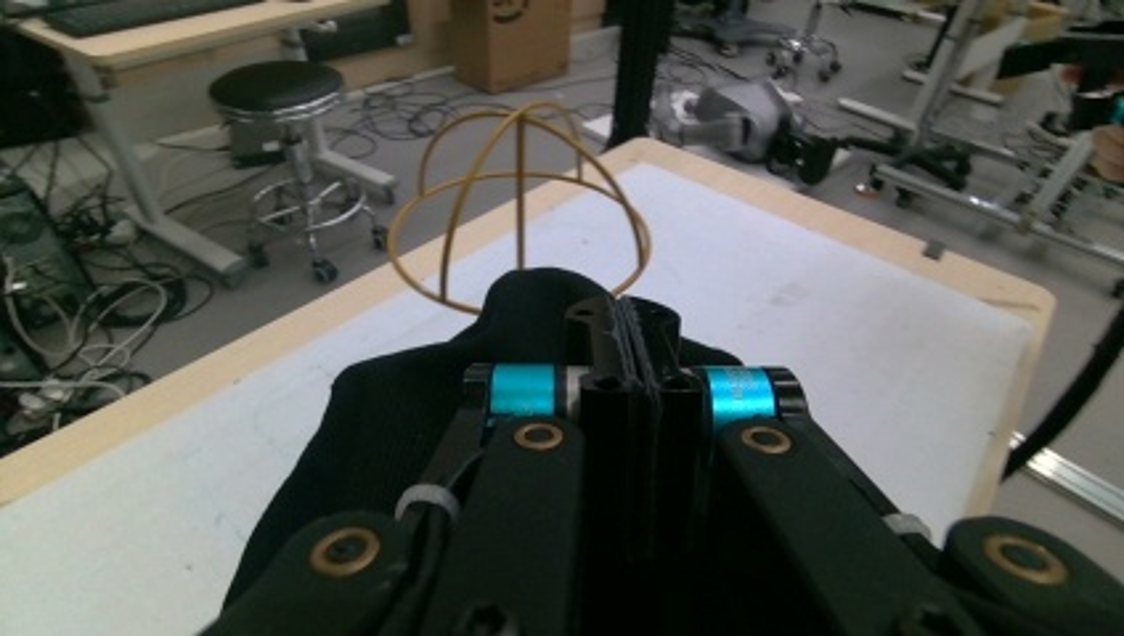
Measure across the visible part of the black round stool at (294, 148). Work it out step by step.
Physical size ≈ 57.9 cm
Edges: (274, 62), (326, 281)
Size in the image = √((326 − 274)² + (281 − 62)²) = 225 px
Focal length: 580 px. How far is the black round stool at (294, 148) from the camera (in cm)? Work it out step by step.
Distance from the camera = focal length × physical size / size in the image = 580 × 57.9 / 225 = 149.3 cm
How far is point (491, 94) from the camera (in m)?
2.694
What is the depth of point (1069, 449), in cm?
130.2
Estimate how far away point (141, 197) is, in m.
1.593
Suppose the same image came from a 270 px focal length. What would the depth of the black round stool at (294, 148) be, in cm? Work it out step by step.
Distance from the camera = focal length × physical size / size in the image = 270 × 57.9 / 225 = 69.5 cm
